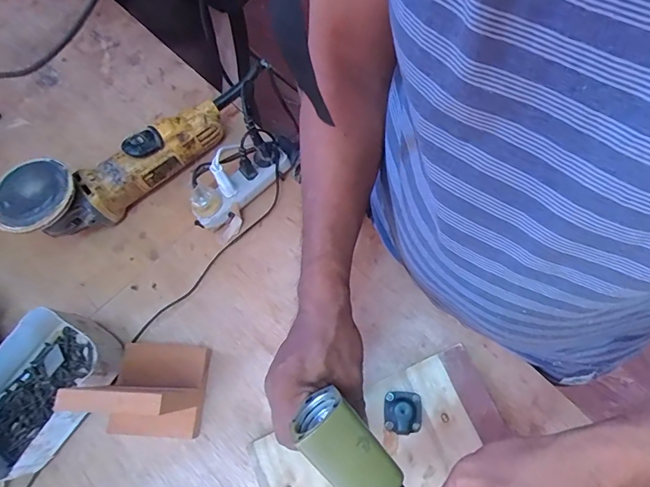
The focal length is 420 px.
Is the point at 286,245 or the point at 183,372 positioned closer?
the point at 183,372

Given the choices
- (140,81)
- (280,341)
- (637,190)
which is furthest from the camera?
(140,81)

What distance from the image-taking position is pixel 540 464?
243mm

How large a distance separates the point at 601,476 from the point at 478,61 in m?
0.235

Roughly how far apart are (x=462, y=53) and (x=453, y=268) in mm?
150

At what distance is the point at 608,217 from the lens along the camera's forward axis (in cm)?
20.0

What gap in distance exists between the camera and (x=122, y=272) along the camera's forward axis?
0.585 meters

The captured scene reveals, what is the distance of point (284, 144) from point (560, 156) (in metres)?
0.435

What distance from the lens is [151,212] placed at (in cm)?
60.2

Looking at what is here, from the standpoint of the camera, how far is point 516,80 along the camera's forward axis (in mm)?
197

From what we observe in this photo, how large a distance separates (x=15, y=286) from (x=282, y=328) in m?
0.371

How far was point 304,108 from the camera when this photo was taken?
400mm

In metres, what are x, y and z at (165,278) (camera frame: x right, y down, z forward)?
(-0.211, 0.046, 0.574)

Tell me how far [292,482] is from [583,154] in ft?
1.477

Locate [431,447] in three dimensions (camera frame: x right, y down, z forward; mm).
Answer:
(123, 234, 481)

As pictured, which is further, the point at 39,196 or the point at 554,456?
the point at 39,196

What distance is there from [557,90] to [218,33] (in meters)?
0.735

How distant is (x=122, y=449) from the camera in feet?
1.659

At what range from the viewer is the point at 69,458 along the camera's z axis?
0.511 m

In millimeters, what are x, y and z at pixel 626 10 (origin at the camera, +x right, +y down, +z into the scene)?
(115, -89, 157)

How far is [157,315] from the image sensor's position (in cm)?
55.6

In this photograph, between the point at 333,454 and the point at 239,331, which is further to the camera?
the point at 239,331

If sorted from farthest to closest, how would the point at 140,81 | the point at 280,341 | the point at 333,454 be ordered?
the point at 140,81
the point at 280,341
the point at 333,454
